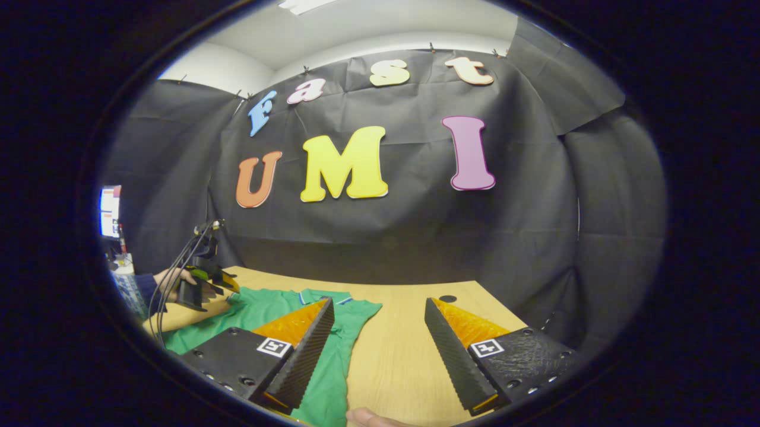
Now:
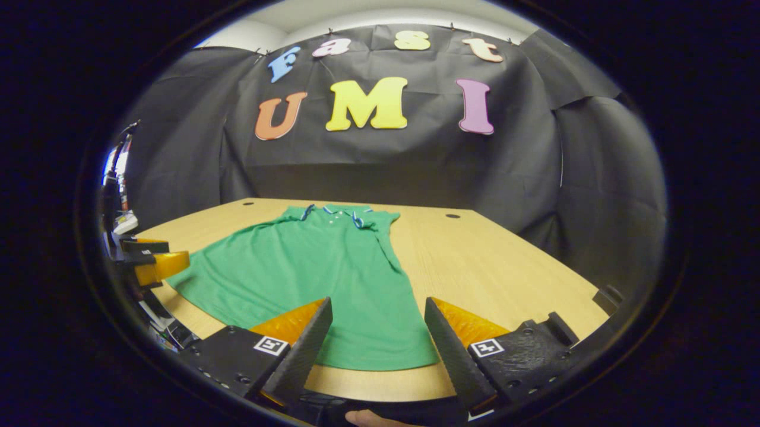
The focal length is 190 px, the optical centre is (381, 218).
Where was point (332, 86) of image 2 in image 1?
[305, 144]
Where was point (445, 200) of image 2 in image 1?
[442, 275]
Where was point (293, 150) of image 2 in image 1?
[271, 223]
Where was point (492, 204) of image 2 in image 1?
[498, 272]
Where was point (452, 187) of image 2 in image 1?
[449, 260]
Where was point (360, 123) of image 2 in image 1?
[335, 193]
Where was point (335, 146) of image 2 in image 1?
[311, 221]
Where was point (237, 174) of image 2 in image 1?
[224, 241]
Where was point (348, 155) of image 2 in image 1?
[326, 234]
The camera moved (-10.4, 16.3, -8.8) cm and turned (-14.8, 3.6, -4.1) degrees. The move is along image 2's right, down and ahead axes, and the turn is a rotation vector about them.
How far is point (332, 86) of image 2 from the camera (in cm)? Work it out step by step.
Same point in image 1: (305, 144)
Lens distortion: too large to triangulate
Estimated depth ≈ 66.4 cm
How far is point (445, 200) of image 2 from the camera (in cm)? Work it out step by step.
Same point in image 1: (442, 275)
Lens distortion: too large to triangulate
Estimated depth ≈ 76.9 cm
